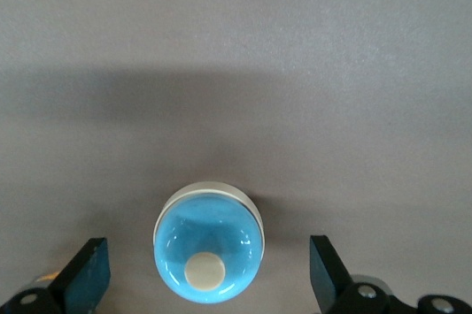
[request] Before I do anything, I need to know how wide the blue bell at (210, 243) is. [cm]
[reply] 5.8 centimeters
